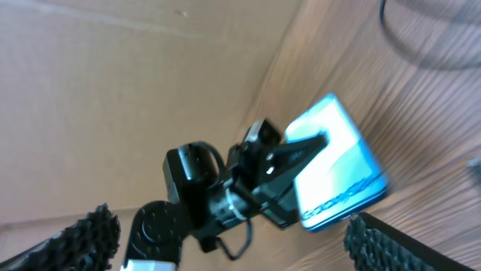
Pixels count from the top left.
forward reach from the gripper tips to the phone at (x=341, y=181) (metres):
0.10
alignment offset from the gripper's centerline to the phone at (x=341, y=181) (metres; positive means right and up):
+0.09, -0.05
